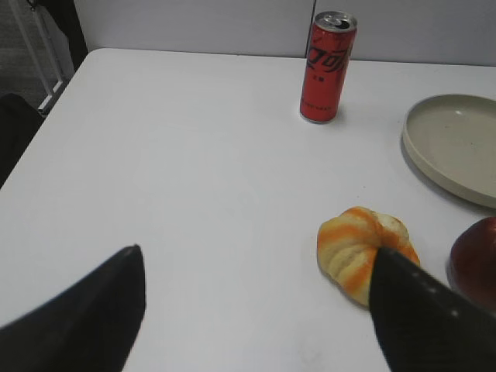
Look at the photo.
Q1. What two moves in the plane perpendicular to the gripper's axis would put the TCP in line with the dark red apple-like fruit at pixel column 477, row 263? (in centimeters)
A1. 18.2 to the right, then 10.4 down

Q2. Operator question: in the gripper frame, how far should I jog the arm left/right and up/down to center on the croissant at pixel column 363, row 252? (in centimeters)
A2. 9.0 to the right, then 9.8 down

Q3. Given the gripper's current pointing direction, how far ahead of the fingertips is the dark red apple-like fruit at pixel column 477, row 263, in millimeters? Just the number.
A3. 168

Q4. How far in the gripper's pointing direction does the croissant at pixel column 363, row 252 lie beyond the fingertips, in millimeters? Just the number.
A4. 173

